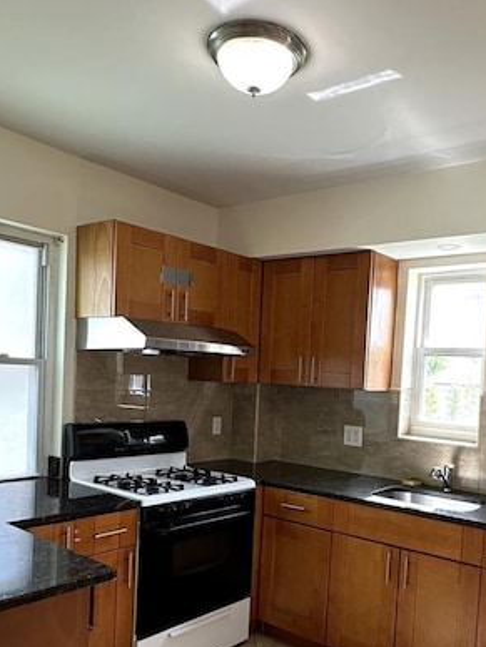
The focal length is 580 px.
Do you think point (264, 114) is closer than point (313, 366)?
Yes

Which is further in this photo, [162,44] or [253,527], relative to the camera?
[253,527]

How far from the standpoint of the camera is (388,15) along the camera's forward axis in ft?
5.85

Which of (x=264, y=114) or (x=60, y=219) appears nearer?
(x=264, y=114)

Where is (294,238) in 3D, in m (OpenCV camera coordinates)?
(0.32, -0.47, 3.51)

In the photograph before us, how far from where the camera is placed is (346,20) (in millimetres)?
1823

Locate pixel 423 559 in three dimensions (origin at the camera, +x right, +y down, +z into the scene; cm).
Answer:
(86, 112, 258)

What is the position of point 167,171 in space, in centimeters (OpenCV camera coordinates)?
(-38, -78, 331)

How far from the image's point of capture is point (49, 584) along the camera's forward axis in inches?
59.4

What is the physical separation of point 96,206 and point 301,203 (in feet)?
3.74

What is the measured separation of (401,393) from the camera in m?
3.42

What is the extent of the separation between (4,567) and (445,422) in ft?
8.13

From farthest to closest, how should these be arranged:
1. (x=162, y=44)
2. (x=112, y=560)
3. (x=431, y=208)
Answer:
(x=431, y=208) → (x=112, y=560) → (x=162, y=44)

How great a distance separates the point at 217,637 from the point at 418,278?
92.2 inches

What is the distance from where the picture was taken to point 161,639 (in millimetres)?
2632

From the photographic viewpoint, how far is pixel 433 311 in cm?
345

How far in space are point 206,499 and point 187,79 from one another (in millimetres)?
1840

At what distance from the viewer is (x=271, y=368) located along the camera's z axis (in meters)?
3.61

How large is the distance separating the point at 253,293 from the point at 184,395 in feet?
2.53

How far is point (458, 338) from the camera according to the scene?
10.8 feet

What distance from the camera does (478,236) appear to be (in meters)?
2.82

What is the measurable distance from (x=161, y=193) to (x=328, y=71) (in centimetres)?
167

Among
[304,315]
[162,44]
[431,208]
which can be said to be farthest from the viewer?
[304,315]
